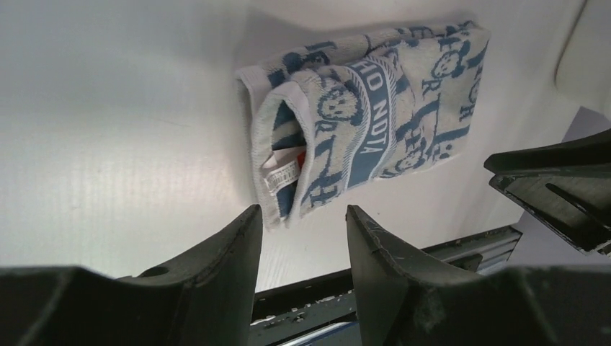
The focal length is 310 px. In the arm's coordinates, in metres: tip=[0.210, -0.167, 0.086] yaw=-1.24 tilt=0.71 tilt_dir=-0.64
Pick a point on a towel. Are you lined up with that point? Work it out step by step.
Towel: pixel (363, 99)
Going straight down, the gripper lands at: (236, 154)
Offset right in the image ≈ 0.074 m
Offset up in the image ≈ 0.034 m
Image right, in the arm's axes = (cos(yaw), sin(yaw)) = (cos(-1.24), sin(-1.24)) = (0.325, -0.946)
Image up, in the arm's axes = (-sin(yaw), cos(yaw)) = (0.946, 0.325)
Move = offset right × image right + offset up × image up = 0.074 × (0.325, -0.946) + 0.034 × (0.946, 0.325) = (0.056, -0.059) m
Goal = tip + move = (0.210, -0.167) + (0.056, -0.059) = (0.266, -0.226) m
Distance to move = √(0.056² + (-0.059)²) = 0.081 m
Lined up (within 0.02 m)? 0.081 ≥ 0.02, so no
